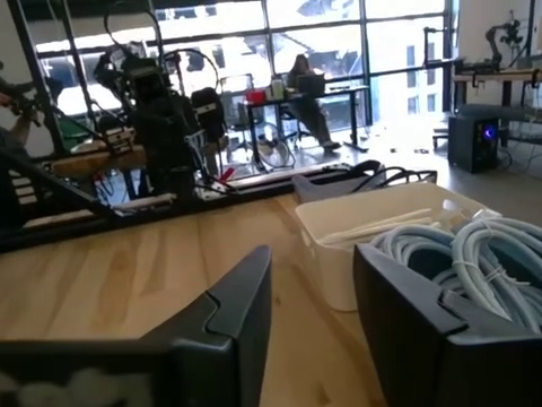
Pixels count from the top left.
Please tell me the depth of pixel column 509, row 49 as seen from the camera. Measure in metres.
Answer: It's roughly 3.34 metres from the lens.
Please tell me the depth of pixel column 433, row 29 as seen from the camera. Measure in metres.
Answer: It's roughly 4.36 metres from the lens.
Please tell me the depth of pixel column 237, row 78 as seen from the camera. Measure in metres.
Answer: It's roughly 4.20 metres from the lens.
Please tell me the depth of pixel column 143, row 274 as seen from the camera. Measure in metres.
Answer: It's roughly 0.53 metres from the lens.
Please tell me the depth of pixel column 358, row 37 as seen from the camera. Measure in metres.
Answer: It's roughly 4.29 metres from the lens.
Please tell me the depth of pixel column 239, row 241 as seen from the camera. Measure in metres.
Answer: It's roughly 0.59 metres from the lens.
